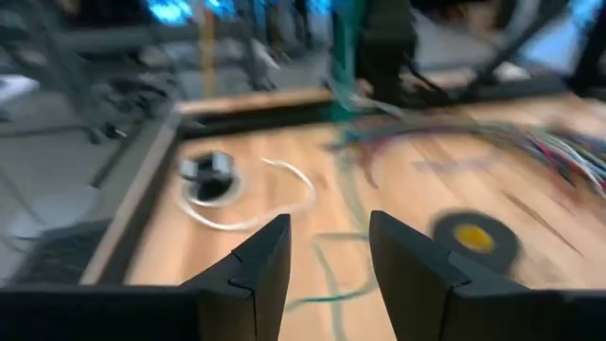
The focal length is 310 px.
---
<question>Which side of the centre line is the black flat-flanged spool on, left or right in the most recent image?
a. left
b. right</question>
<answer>b.</answer>
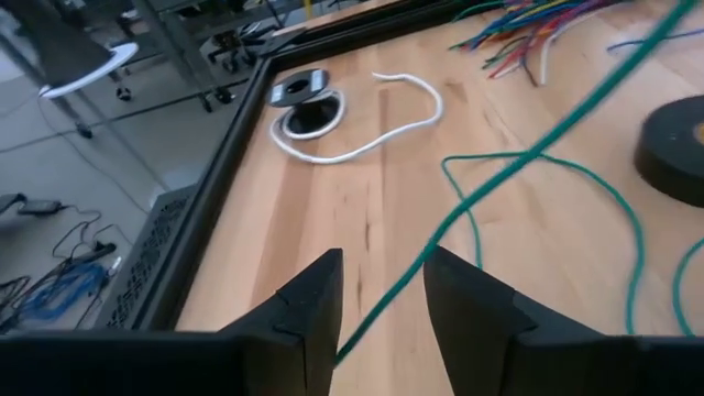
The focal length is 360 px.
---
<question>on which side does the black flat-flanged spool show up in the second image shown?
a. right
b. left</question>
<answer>a.</answer>
